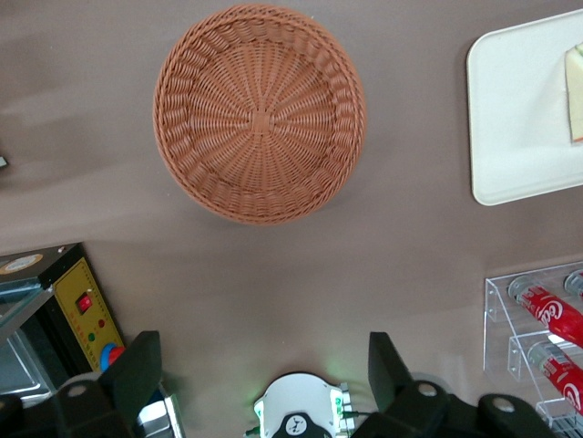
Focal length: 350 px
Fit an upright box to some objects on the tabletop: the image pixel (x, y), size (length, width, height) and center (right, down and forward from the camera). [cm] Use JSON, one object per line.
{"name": "round wicker basket", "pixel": [260, 115], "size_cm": [28.2, 27.9, 6.1], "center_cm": [-4.3, -13.8, 51.3]}

